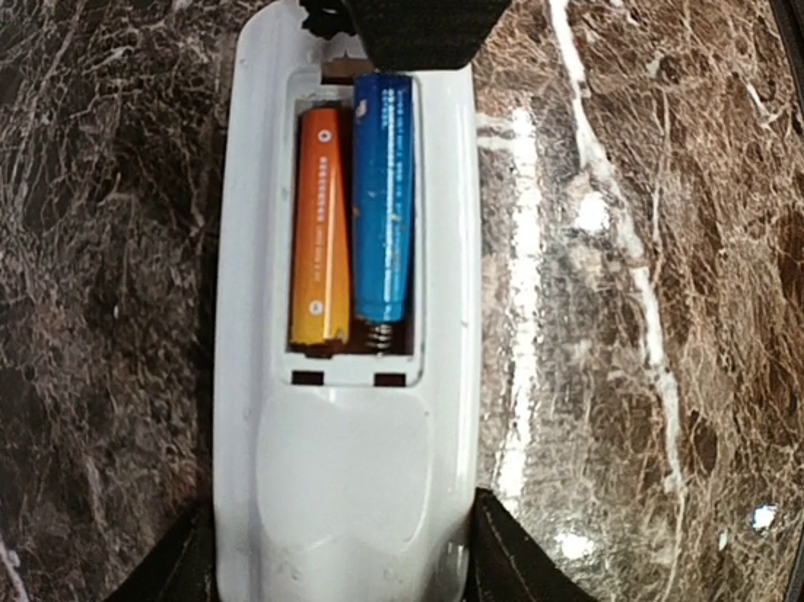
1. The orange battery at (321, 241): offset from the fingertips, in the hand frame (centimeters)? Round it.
0 centimetres left, 5 centimetres up and 2 centimetres forward from the fingertips.
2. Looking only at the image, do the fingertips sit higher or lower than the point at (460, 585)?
The fingertips are higher in the image.
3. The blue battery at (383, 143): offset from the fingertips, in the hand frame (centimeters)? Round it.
1 centimetre right, 7 centimetres up and 2 centimetres forward from the fingertips.
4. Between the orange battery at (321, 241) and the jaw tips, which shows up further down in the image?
In the image, the jaw tips appear further down.
